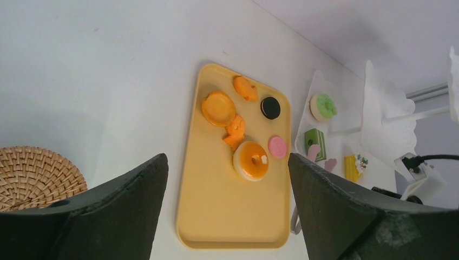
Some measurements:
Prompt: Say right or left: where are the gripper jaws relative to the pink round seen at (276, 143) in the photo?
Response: left

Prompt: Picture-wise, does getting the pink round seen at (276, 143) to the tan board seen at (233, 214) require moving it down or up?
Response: down

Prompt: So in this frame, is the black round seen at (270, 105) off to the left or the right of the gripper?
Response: right

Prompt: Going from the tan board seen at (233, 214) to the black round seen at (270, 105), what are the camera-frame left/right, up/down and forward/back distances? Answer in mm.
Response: right: 77 millimetres, then up: 191 millimetres, then forward: 96 millimetres

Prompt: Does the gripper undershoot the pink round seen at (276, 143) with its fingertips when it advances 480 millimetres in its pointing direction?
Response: no

